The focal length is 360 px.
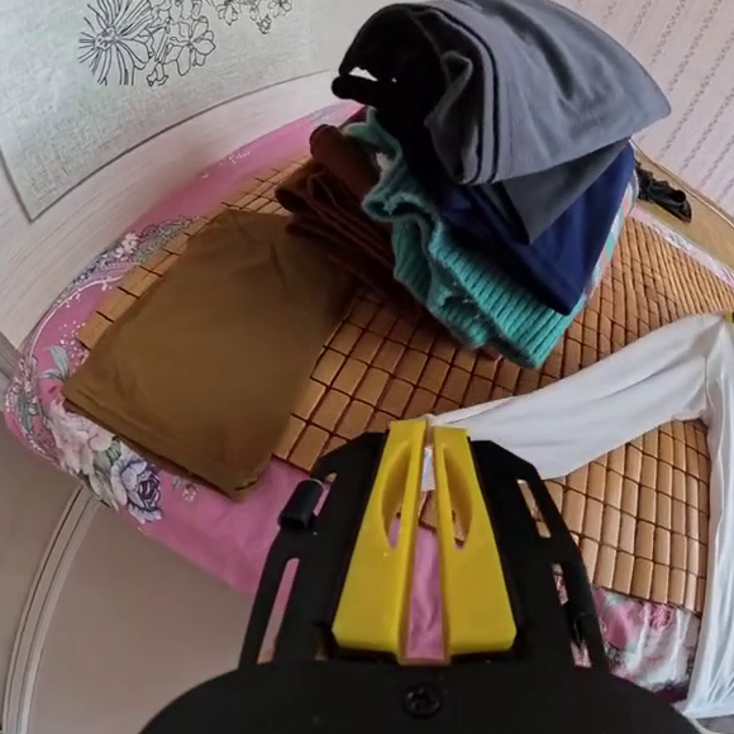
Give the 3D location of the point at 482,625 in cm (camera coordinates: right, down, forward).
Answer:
(2.0, 4.9, 5.3)

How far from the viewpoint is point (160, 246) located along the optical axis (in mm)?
460

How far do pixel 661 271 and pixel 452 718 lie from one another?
82.8 centimetres

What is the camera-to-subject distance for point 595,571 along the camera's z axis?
9.45 inches

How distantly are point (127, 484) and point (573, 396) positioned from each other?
16.97 inches

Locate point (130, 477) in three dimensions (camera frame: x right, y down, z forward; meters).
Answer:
(-0.225, 0.092, 0.288)

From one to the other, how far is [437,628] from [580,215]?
37.4 cm

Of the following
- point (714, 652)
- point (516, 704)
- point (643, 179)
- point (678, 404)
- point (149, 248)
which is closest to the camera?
point (516, 704)

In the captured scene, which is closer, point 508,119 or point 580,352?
point 508,119

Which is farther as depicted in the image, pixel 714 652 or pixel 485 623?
pixel 714 652

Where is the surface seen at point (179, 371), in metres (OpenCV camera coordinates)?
(-0.182, 0.000, 0.326)

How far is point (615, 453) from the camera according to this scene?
0.310 metres

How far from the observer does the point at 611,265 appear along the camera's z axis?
529 millimetres

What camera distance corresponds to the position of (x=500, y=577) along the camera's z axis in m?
0.061

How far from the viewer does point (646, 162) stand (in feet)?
3.708

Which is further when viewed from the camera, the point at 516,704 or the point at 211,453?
the point at 211,453

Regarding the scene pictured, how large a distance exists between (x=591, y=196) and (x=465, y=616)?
0.354m

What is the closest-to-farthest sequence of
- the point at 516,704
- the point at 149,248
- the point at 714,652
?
the point at 516,704
the point at 714,652
the point at 149,248

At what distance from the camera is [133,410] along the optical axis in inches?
11.99

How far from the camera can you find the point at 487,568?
2.53 inches

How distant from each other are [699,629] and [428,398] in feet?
1.317

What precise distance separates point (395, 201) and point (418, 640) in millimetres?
339

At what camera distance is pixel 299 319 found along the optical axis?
37.4 centimetres
